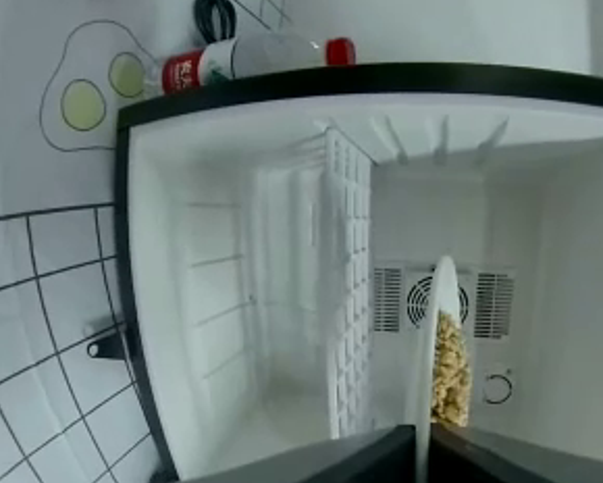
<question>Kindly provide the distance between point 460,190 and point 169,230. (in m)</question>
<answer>That's roughly 0.322 m.</answer>
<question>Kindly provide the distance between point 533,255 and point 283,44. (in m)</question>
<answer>That's roughly 0.354 m.</answer>
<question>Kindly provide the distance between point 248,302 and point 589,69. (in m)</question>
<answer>That's roughly 0.663 m.</answer>
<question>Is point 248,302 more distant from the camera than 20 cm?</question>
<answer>yes</answer>
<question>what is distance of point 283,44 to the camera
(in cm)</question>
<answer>Roughly 26.2 cm from the viewpoint.</answer>
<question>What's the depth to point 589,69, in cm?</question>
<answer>Point 589,69 sits about 35.6 cm away.</answer>
